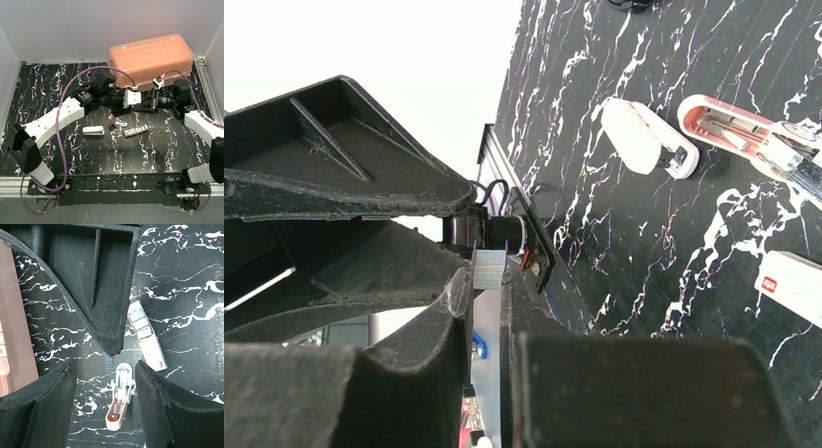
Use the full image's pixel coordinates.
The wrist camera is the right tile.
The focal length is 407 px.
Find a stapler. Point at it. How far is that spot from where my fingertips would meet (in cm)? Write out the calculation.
Where the fingertips would meet: pixel (488, 276), depth ≈ 14.9 cm
Stapler: pixel (779, 155), depth ≈ 23.9 cm
Ahead = object depth − fingertip depth = 23.9 − 14.9 = 9.0 cm
Right of the fingertips ≈ 16.8 cm
Down from the fingertips ≈ -6.1 cm
Straight-line distance = √(ahead² + right² + down²) = √(9.0² + 16.8² + (-6.1)²) = 20.0 cm
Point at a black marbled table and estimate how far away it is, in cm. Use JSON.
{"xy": [637, 243], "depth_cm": 39.2}
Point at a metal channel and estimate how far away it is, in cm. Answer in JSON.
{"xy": [812, 176], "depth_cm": 23.0}
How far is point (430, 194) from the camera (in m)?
0.135
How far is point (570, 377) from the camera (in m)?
0.032
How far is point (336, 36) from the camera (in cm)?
67.6
